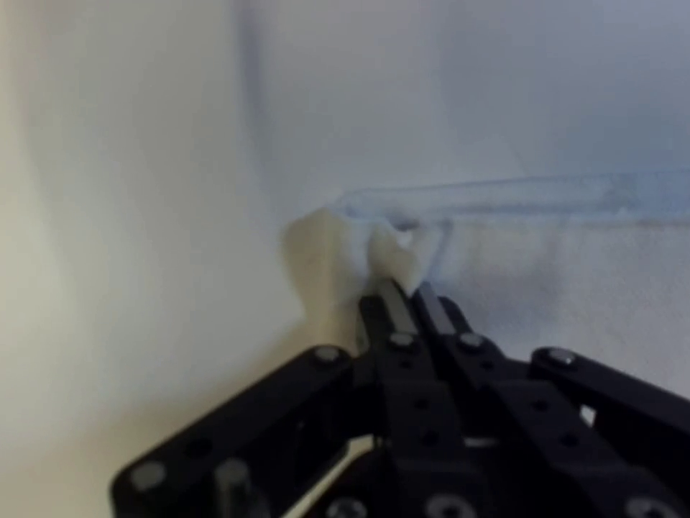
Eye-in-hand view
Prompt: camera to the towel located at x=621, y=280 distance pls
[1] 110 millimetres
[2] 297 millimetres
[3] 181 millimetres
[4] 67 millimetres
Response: 3

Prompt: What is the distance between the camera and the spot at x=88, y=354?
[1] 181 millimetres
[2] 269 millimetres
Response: 1

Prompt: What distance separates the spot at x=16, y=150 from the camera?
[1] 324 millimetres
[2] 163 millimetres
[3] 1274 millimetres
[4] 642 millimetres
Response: 2

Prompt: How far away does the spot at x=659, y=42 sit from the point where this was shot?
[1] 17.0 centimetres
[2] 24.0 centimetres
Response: 1

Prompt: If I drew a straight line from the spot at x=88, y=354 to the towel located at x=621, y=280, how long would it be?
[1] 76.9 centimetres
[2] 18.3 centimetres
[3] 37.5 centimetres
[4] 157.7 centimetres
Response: 2

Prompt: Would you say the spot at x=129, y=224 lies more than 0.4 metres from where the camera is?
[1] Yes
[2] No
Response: 2

